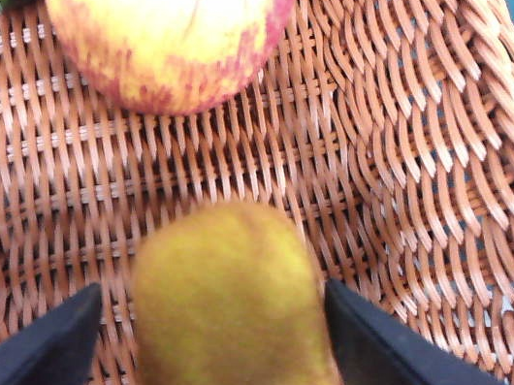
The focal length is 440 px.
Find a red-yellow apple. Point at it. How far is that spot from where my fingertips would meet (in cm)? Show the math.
Where the fingertips would meet: at (218, 293), depth ≈ 12.3 cm
Red-yellow apple: at (169, 23), depth ≈ 10.4 cm
Ahead = object depth − fingertip depth = 10.4 − 12.3 = -1.9 cm
Right of the fingertips ≈ -1.2 cm
Down from the fingertips ≈ -6.9 cm
Straight-line distance = √(ahead² + right² + down²) = √((-1.9)² + (-1.2)² + (-6.9)²) = 7.3 cm
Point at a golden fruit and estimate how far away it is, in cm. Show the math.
Location: (231, 313)
Opposite edges: (136, 320), (323, 306)
Size in pixels = √((323 − 136)² + (320 − 306)²) = 188 px
Actual size ≈ 4.8 cm
Depth = focal length × actual size / size in pixels = 440 × 4.8 / 188 = 11.2 cm
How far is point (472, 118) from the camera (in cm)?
12.7
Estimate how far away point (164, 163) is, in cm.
16.1
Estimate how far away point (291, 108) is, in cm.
17.1
